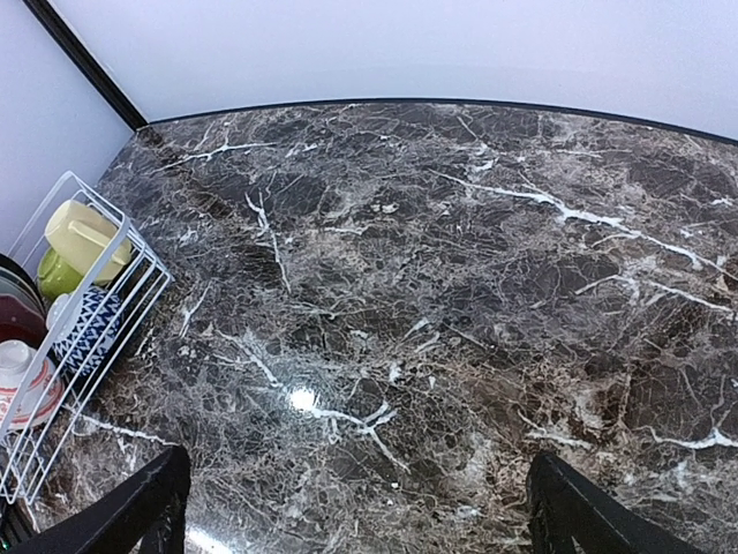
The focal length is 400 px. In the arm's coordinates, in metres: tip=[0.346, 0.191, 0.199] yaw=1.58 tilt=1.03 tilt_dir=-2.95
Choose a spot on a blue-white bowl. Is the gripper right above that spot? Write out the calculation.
Blue-white bowl: pixel (75, 341)
Spot straight below the gripper: (441, 486)
Gap right in the picture ≈ -0.354 m
Gap up in the picture ≈ 0.120 m
Picture right, in the arm's axes = (cos(yaw), sin(yaw)) = (cos(1.58), sin(1.58)) = (-0.009, 1.000)
Picture up, in the arm's axes = (-sin(yaw), cos(yaw)) = (-1.000, -0.009)
Move = gap right * picture right + gap up * picture up = -0.354 * (-0.009, 1.000) + 0.120 * (-1.000, -0.009) = (-0.117, -0.355) m
New position = tip + move = (0.346, 0.191) + (-0.117, -0.355) = (0.229, -0.164) m
Distance to move = sqrt((-0.117)^2 + (-0.355)^2) = 0.374 m
Lined up (within 0.02 m)? 0.374 >= 0.02, so no
